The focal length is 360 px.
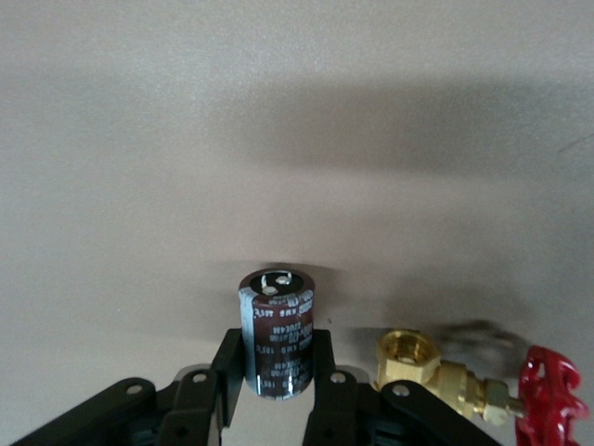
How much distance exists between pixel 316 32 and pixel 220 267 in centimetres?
10.7

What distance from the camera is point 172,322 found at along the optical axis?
0.183 m

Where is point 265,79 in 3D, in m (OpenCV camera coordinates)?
(-0.013, -0.057, 0.139)

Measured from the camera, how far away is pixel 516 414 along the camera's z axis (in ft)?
0.449

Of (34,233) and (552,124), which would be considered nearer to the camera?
(552,124)

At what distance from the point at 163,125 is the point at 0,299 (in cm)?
14.1

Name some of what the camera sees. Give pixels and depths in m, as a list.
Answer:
- electrolytic capacitor [277, 334]: 0.134 m
- brass valve [435, 373]: 0.148 m

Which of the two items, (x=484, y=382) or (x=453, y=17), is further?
(x=484, y=382)

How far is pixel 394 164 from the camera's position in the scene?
143mm

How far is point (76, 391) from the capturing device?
0.210 metres

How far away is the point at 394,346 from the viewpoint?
0.520ft

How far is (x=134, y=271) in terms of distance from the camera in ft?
0.579

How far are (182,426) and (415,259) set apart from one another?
0.356 feet

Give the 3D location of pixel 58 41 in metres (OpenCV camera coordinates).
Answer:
(-0.099, -0.076, 0.146)

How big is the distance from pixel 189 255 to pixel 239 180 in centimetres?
4.5

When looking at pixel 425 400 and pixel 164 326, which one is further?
pixel 164 326

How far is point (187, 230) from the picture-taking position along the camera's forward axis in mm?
165

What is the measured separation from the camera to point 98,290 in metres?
0.183
